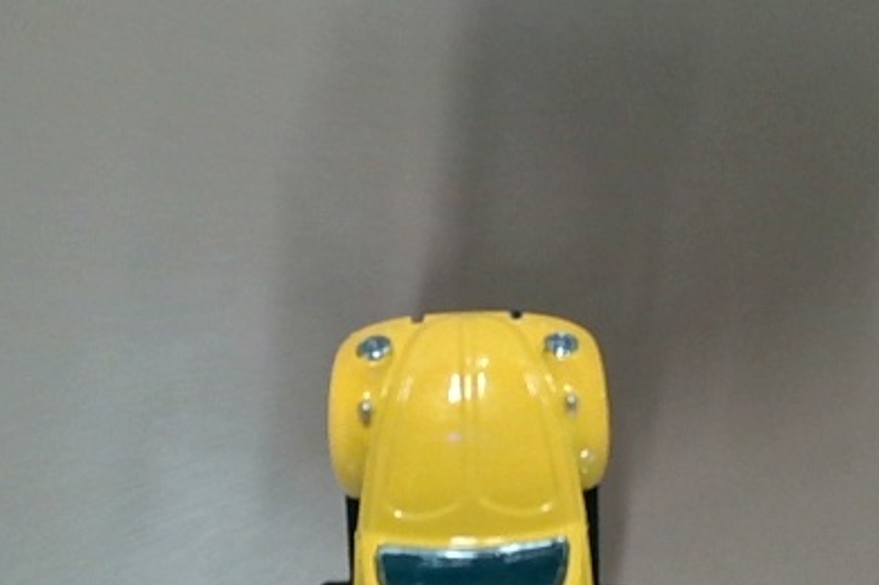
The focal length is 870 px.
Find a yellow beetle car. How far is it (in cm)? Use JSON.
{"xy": [467, 415], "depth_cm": 13.8}
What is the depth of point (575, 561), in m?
0.14
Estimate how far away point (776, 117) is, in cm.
21.9
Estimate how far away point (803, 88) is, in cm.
21.9
